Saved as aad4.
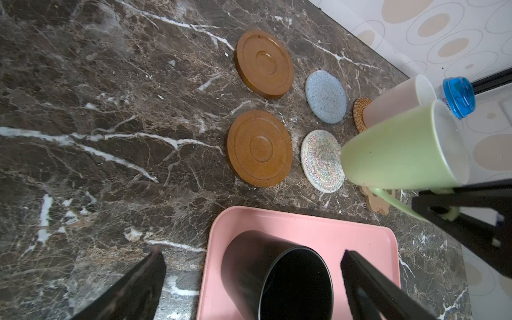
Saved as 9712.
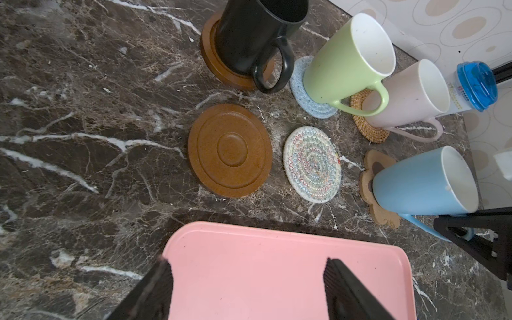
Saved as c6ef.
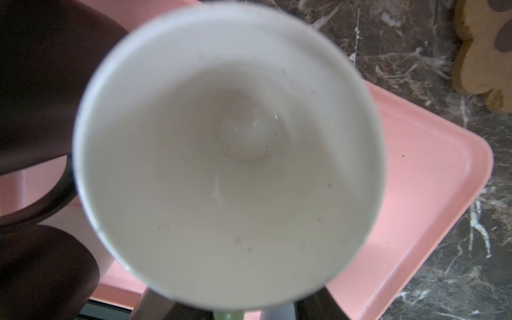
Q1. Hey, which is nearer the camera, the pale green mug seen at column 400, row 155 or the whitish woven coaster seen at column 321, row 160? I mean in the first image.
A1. The pale green mug

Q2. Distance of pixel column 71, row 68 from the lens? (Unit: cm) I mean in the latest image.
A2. 7.5 cm

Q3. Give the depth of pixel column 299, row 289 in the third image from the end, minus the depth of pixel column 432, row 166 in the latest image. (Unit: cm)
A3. 3.8 cm

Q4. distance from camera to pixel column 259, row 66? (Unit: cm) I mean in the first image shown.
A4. 29.2 cm

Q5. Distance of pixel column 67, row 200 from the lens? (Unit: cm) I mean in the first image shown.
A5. 17.0 cm

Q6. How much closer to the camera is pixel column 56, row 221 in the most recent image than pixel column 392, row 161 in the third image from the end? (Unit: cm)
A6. 4.5 cm

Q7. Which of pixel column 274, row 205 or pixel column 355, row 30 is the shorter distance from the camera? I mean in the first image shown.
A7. Pixel column 274, row 205

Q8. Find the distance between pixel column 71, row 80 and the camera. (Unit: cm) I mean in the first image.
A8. 18.8 cm

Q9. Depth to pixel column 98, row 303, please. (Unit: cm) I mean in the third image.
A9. 20.4 cm

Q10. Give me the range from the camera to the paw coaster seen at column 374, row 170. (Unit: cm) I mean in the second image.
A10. 39.0 cm

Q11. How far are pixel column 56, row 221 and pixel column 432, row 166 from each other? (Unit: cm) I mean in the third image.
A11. 31.7 cm

